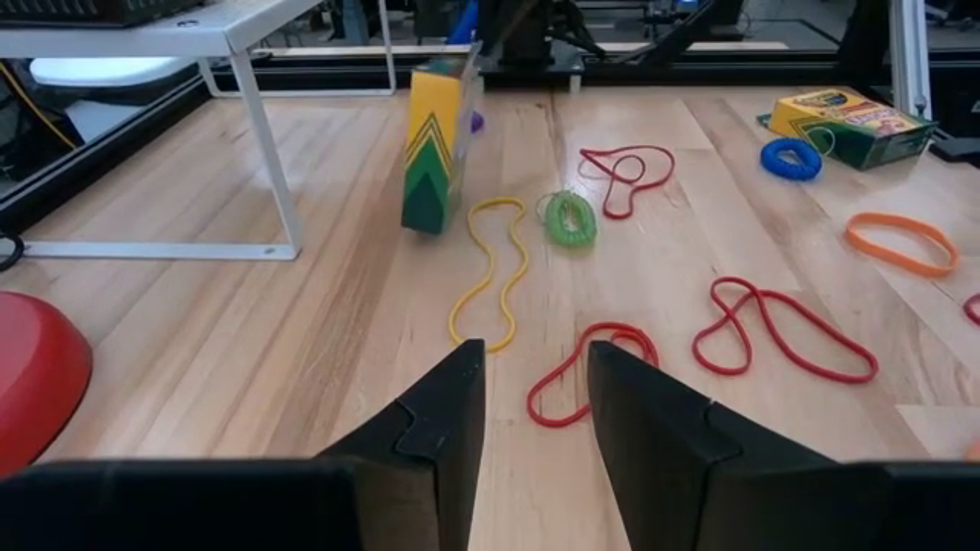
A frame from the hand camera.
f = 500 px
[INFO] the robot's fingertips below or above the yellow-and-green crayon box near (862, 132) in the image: Below.
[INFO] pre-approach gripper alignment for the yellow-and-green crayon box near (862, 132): Right: 27.9 cm, up: 3.3 cm.
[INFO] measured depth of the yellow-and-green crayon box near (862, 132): 38.6 cm.
